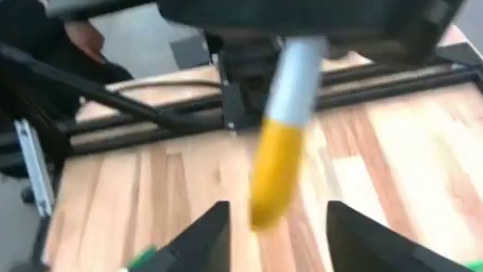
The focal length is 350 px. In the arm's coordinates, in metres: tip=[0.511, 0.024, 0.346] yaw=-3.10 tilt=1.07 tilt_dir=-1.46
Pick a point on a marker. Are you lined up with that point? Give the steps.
Marker: pixel (298, 75)
Spot straight below the gripper: (278, 211)
Error right in the picture: about 0.009 m
Error up in the picture: about 0.024 m
Picture right, in the arm's axes = (cos(yaw), sin(yaw)) = (cos(-3.10), sin(-3.10)) = (-0.999, -0.042)
Picture up, in the arm's axes = (-sin(yaw), cos(yaw)) = (0.042, -0.999)
Move = error right * picture right + error up * picture up = 0.009 * (-0.999, -0.042) + 0.024 * (0.042, -0.999) = (-0.008, -0.024) m
Target = tip + move = (0.511, 0.024) + (-0.008, -0.024) = (0.503, 0.000) m
Distance to move = sqrt((-0.008)^2 + (-0.024)^2) = 0.025 m
Lined up (within 0.02 m)? 0.025 >= 0.02, so no
